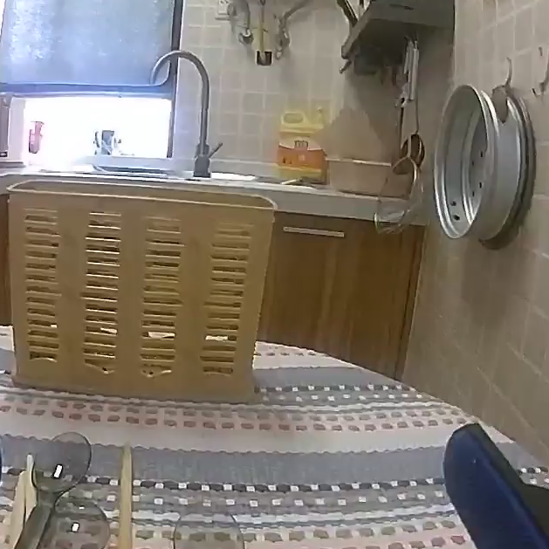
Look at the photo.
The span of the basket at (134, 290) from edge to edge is 18 centimetres.
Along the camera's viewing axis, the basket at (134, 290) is 36 centimetres out.
